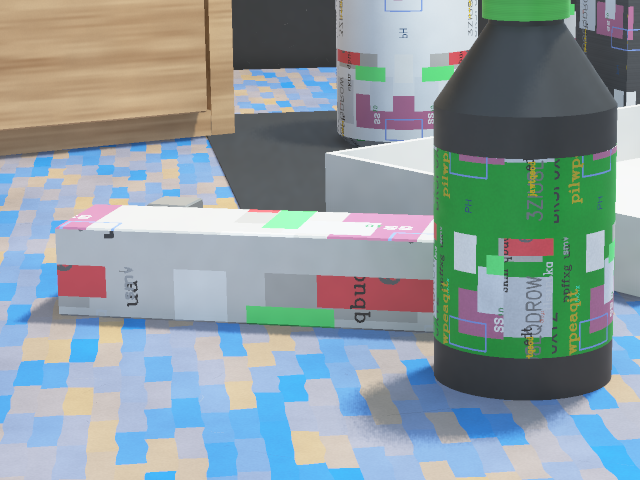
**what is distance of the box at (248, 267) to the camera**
Roughly 71.3 cm.

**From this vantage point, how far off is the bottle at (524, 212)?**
Roughly 60.4 cm.

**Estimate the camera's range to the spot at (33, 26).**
Roughly 107.4 cm.

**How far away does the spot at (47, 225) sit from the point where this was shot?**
Roughly 90.5 cm.

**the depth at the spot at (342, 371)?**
Roughly 65.5 cm.

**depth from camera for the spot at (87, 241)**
Roughly 72.6 cm.

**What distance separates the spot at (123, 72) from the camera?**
Roughly 110.5 cm.

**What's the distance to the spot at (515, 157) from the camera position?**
Roughly 60.0 cm.

